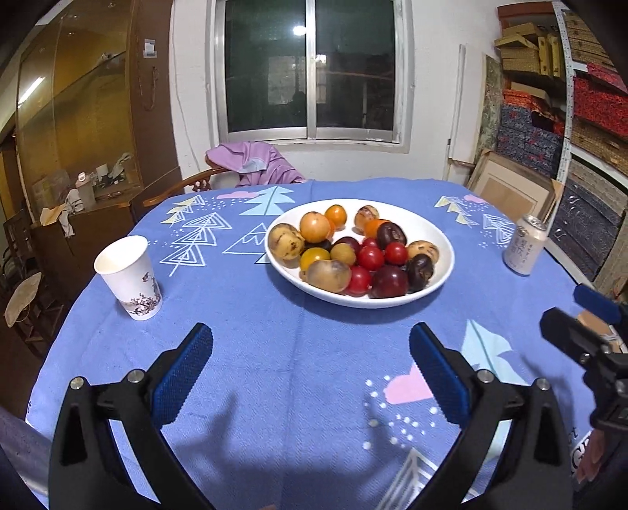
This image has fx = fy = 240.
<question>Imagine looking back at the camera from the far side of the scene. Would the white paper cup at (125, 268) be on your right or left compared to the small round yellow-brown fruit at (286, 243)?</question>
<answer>Right.</answer>
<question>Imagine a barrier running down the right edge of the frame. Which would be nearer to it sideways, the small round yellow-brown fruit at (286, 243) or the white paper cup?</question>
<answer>The small round yellow-brown fruit.</answer>
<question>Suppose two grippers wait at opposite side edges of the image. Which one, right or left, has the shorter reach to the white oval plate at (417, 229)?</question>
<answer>Right.</answer>
